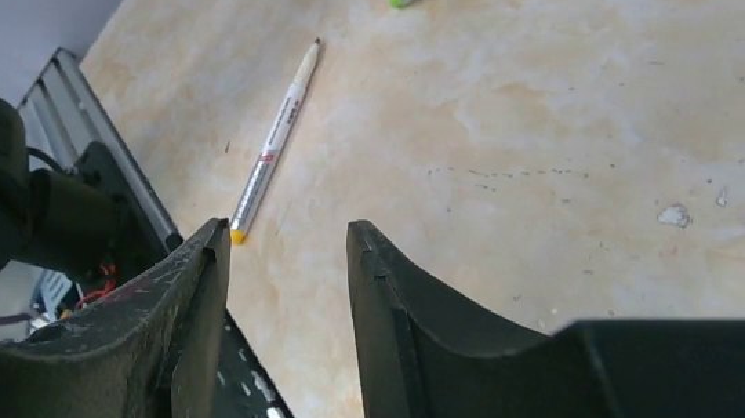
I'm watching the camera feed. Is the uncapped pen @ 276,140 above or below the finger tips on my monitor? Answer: above
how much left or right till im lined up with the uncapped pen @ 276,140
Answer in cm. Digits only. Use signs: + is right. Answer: -1.1
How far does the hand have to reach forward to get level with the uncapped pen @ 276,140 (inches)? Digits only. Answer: 5.4
